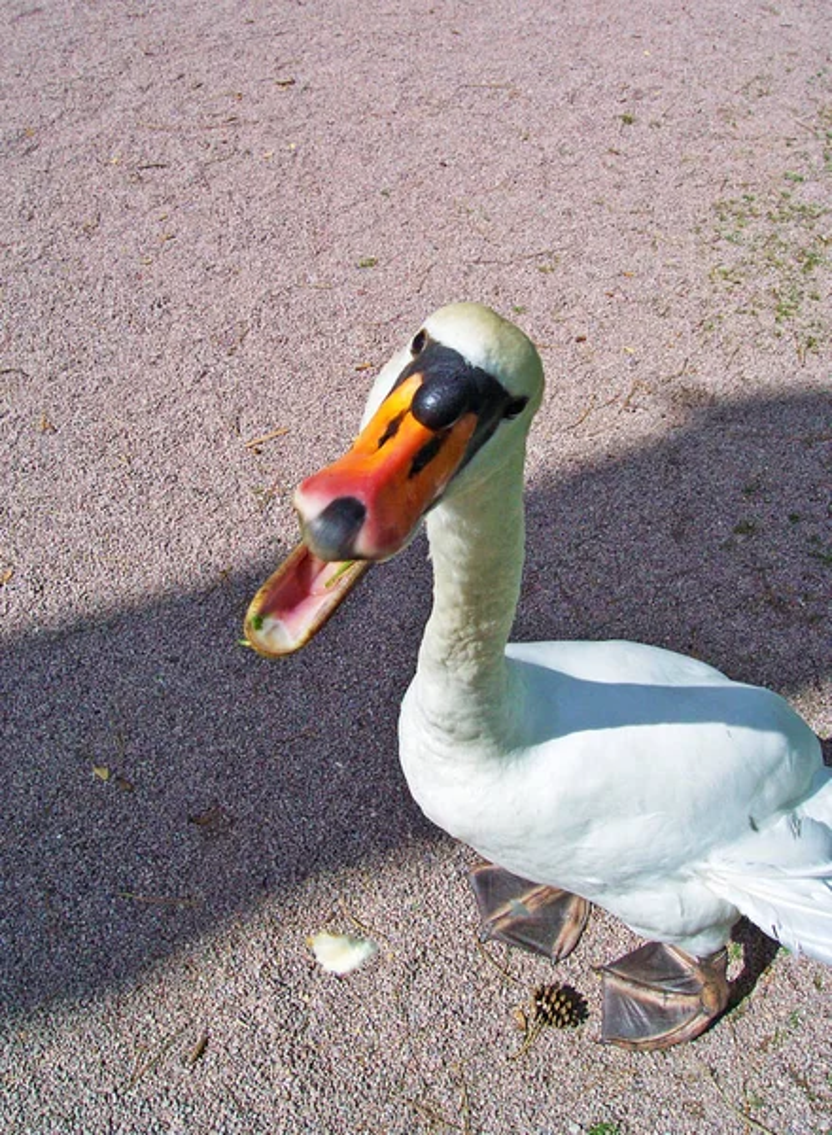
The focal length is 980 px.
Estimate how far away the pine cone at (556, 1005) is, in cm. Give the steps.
Edge pixels: (532, 1005), (587, 1005)
Physical span ≈ 12.3 cm
Apparent span = 587 − 532 = 55 px
Distance = focal length × physical span / apparent span = 980 × 12.3 / 55 = 219.2 cm
